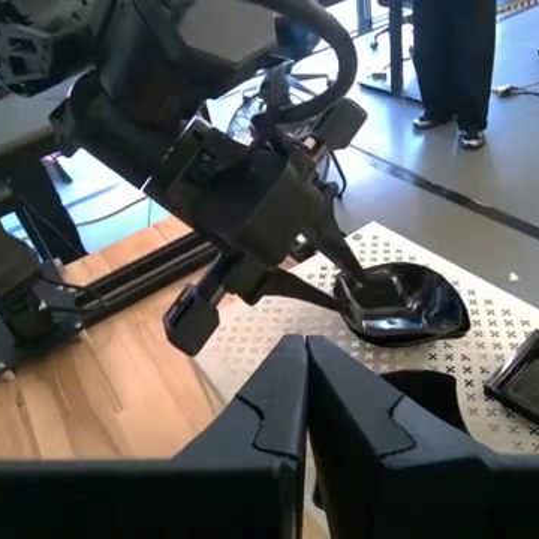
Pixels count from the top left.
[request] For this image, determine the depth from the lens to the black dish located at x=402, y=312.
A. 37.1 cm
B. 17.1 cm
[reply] A
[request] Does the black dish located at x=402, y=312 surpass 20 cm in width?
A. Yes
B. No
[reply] B
